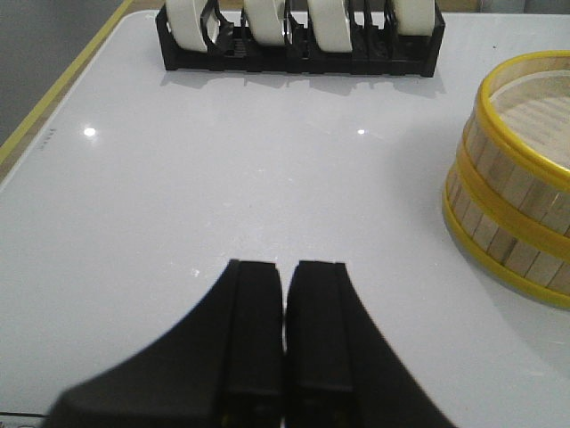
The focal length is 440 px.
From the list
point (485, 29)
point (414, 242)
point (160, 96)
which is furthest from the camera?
point (485, 29)

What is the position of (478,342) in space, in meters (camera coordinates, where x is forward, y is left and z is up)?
(0.355, -0.156, -0.120)

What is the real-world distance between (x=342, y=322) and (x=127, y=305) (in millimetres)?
336

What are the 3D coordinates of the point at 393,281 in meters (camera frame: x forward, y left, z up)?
(0.397, -0.097, -0.079)

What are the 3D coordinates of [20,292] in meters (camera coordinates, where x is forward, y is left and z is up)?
(0.393, 0.237, -0.087)

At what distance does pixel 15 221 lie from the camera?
452 mm

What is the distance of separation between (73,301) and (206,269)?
0.12 metres

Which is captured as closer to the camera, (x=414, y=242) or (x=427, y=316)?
(x=427, y=316)

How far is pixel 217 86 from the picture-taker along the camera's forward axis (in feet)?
2.09

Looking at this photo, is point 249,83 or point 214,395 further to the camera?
point 249,83

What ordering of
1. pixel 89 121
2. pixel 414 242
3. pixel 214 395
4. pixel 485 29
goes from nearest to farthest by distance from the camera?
pixel 214 395 → pixel 414 242 → pixel 89 121 → pixel 485 29

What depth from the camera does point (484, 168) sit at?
0.37 metres

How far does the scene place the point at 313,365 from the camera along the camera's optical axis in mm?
76

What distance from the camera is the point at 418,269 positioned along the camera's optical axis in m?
0.41

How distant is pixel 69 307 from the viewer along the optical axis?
38.2 cm

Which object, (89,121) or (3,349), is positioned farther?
(89,121)

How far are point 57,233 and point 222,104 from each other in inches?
10.59

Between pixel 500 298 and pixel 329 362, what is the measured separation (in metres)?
0.36

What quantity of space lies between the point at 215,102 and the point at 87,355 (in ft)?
1.20

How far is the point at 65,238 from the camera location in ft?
1.43

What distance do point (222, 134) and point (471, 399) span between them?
390mm

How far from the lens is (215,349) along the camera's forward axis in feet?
0.25

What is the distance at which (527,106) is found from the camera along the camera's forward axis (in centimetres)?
37.4
